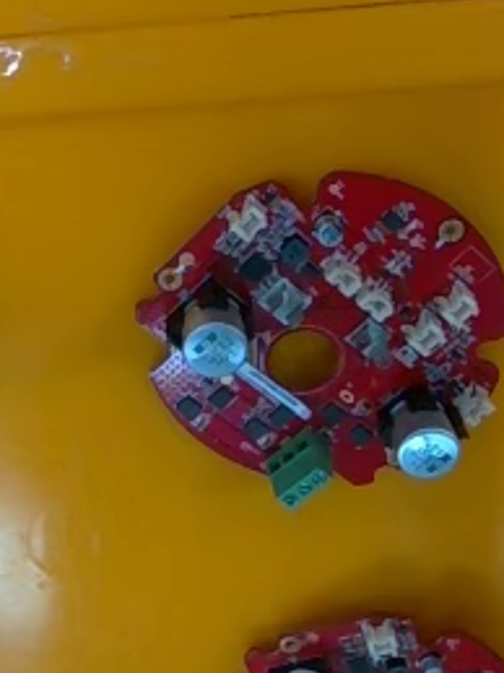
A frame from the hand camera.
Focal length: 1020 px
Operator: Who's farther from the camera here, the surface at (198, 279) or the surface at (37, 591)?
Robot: The surface at (37, 591).
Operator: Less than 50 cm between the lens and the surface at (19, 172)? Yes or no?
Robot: Yes.
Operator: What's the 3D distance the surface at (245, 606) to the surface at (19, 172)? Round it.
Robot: 15 cm.
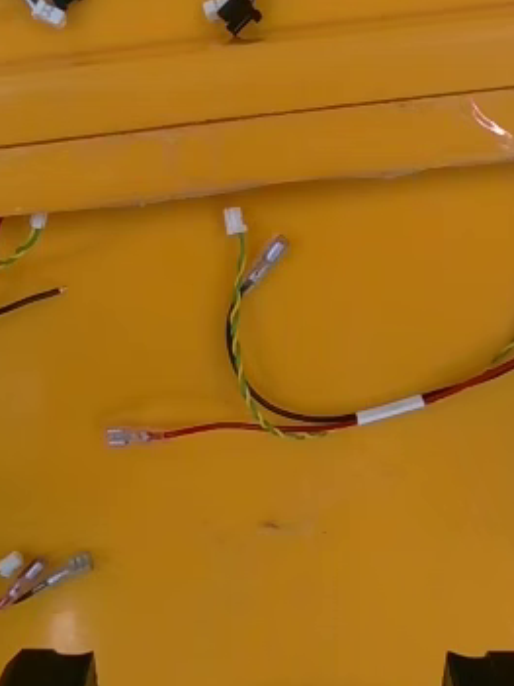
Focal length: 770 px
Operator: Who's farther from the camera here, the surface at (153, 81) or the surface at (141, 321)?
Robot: The surface at (141, 321).
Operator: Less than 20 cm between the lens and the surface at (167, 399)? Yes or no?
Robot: No.
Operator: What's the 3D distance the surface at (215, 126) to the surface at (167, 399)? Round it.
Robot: 12 cm.
